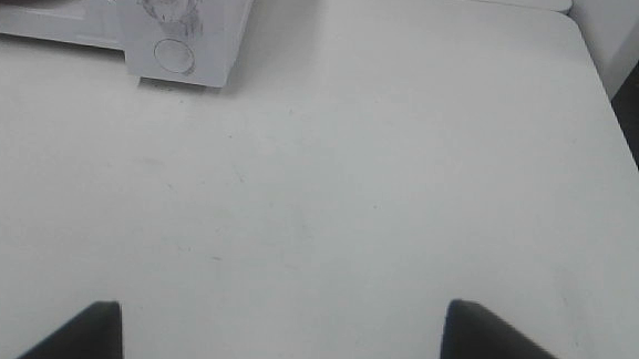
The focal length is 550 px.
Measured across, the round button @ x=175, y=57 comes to 1.4 inches.
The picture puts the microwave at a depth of 17.3 inches.
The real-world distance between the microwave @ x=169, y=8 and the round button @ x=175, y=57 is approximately 2.4 inches.
